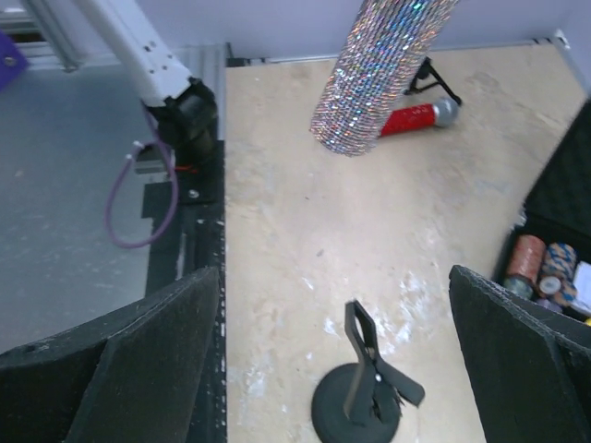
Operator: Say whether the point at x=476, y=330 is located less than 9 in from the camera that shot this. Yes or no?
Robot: Yes
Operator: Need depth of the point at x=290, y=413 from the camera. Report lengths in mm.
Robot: Approximately 495 mm
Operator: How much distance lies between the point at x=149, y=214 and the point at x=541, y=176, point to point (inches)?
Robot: Approximately 23.1 in
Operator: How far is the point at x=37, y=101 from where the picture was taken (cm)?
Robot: Approximately 79.6 cm
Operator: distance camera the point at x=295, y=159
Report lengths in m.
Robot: Approximately 0.697 m
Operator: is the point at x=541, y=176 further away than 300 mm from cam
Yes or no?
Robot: Yes
